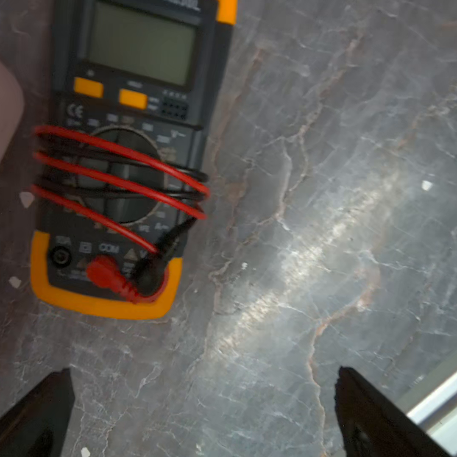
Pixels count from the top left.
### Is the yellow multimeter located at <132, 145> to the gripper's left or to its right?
left

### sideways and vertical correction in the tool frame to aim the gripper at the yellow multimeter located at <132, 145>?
left by 0.027 m; up by 0.062 m

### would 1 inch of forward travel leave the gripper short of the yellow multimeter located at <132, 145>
yes

